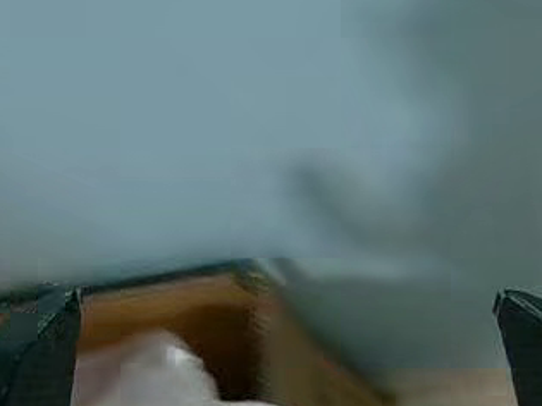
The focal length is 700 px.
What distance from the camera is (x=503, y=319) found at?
4.46 inches

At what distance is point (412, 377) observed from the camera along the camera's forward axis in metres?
0.823

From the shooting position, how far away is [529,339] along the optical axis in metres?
0.104

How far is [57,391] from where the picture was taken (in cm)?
9.5

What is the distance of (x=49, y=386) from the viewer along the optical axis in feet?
0.296
